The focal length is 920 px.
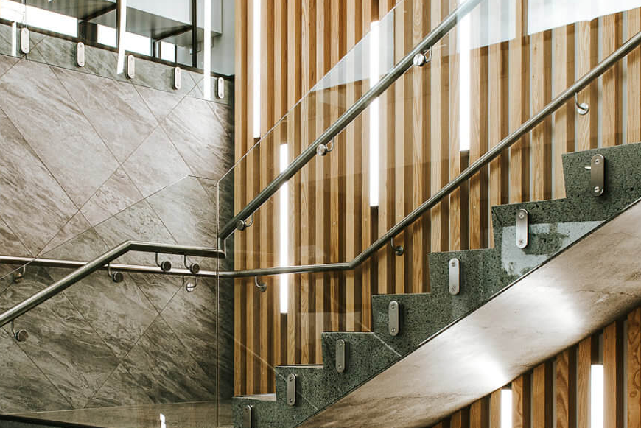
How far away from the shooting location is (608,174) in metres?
3.58

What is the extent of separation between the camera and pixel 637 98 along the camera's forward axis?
3697mm

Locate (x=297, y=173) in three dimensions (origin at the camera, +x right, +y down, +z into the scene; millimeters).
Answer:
(-119, -195, 4607)

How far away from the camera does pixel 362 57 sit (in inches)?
175

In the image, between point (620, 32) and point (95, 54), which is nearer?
point (620, 32)

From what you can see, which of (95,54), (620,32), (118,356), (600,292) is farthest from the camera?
(95,54)

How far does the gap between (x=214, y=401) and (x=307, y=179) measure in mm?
1363

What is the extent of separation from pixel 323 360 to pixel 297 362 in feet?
0.56

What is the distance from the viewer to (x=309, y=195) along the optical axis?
15.0 feet

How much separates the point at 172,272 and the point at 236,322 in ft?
2.51

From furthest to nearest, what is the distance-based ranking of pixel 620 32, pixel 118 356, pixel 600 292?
pixel 118 356
pixel 600 292
pixel 620 32

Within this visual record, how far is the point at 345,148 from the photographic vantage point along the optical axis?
177 inches

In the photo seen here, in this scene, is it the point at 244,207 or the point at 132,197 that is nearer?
the point at 244,207

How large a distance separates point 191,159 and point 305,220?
246 cm

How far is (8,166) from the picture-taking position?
5.77m

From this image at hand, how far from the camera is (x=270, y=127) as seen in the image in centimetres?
686

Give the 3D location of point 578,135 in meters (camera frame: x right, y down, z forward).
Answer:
(1.03, -0.31, 3.85)

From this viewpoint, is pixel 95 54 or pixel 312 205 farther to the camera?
pixel 95 54

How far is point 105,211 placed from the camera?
6247 mm

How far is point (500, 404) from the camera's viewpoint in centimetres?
536

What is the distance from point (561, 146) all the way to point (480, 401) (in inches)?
81.0

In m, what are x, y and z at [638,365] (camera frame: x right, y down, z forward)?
(1.64, 0.79, 4.83)

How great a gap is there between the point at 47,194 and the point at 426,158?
2794mm
